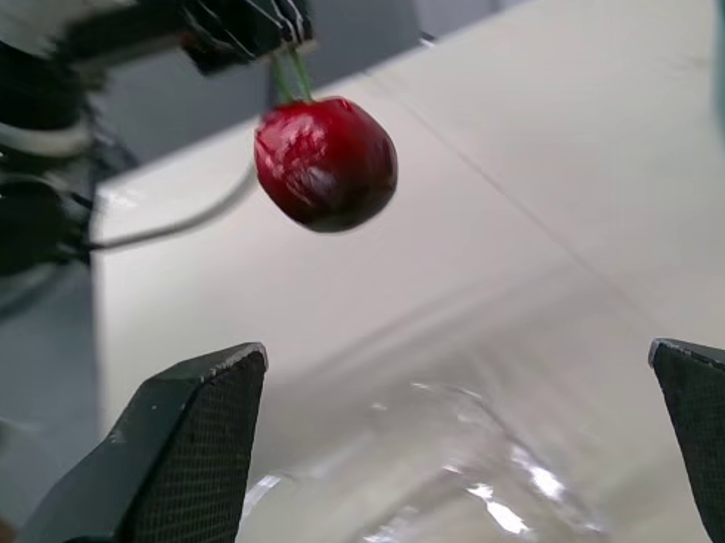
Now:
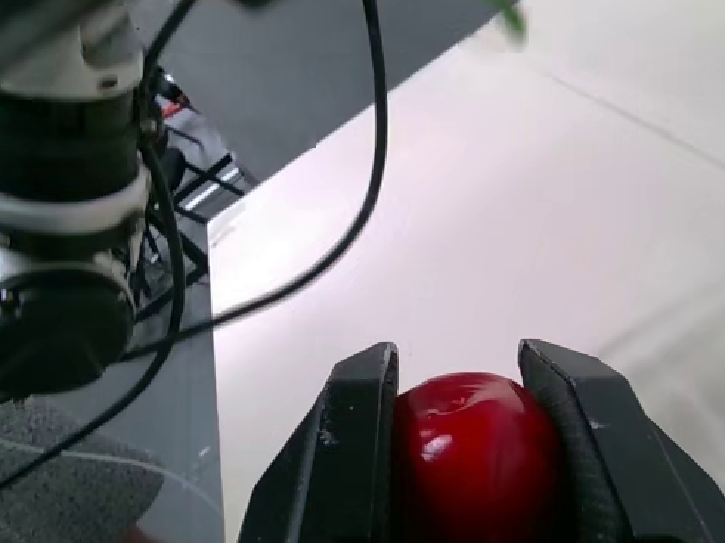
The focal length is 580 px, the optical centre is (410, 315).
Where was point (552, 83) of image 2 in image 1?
[417, 126]
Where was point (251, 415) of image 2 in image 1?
[118, 361]
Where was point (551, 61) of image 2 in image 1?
[419, 108]
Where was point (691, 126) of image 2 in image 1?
[509, 182]
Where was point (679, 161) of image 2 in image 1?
[497, 206]
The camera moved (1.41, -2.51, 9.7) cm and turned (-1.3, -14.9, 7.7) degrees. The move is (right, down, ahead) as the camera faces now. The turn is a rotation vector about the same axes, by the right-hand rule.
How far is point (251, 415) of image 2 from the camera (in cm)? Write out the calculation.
In image 1: (118, 361)
Lens distortion: small
Without the rotation = (118, 361) rotated by (1.3, 14.9, -7.7) degrees = (295, 370)
Parallax in y = 370 - 415 = -45 px
Pixels from centre = 370 - 315 = 55 px
Depth = (focal length * move down - pixels from centre * move ahead) / parallax = (580 * (-2.51) - 55 * 9.7) / (-45) = (-1455.8 - 533.5) / (-45) = -1989.3 / (-45) = 44.2 cm
